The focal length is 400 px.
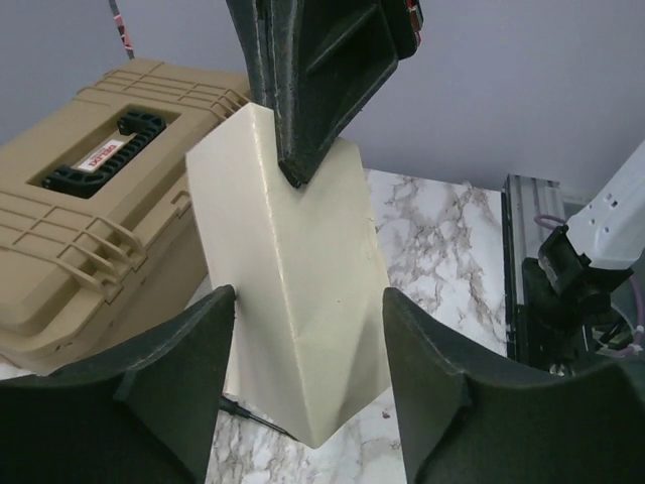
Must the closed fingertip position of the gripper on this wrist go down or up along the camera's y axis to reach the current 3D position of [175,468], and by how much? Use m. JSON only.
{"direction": "down", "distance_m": 0.032}

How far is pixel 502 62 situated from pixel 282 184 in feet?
2.018

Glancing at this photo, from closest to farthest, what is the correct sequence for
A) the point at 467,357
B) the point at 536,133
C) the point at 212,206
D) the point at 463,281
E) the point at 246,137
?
1. the point at 467,357
2. the point at 246,137
3. the point at 212,206
4. the point at 463,281
5. the point at 536,133

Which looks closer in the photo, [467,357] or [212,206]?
[467,357]

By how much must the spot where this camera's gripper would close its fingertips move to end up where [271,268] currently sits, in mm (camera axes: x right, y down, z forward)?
(-11, -12, -22)

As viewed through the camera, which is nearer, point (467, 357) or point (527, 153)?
point (467, 357)

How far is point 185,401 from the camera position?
0.314 feet

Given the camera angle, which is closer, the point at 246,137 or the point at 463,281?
the point at 246,137

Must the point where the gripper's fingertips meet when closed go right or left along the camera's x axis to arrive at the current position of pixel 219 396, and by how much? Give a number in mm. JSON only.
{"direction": "left", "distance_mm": 27}

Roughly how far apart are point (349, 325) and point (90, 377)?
93mm

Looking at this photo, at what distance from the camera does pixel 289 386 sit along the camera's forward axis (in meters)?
0.130

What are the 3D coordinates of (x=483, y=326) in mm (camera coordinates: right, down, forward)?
(216, 109, 541)

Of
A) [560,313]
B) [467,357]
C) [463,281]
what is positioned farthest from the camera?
[463,281]

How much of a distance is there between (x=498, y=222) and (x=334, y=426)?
2.055ft

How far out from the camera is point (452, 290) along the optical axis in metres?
0.580

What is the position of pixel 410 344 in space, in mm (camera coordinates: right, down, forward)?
(21, 25, 100)

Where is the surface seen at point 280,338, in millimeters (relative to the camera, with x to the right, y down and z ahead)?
(-15, 30, 130)

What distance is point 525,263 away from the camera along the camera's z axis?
0.591 metres

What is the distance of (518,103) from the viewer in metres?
0.643

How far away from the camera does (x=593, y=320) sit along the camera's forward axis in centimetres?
48.6

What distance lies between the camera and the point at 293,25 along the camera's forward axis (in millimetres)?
123

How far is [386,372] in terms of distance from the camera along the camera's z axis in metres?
0.159

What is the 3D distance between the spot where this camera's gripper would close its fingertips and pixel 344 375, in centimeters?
3.1

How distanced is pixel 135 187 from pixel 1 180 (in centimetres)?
13.8

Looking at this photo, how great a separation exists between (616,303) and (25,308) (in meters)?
0.704

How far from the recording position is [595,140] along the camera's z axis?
2.139 ft

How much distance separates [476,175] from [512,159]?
7.0 centimetres
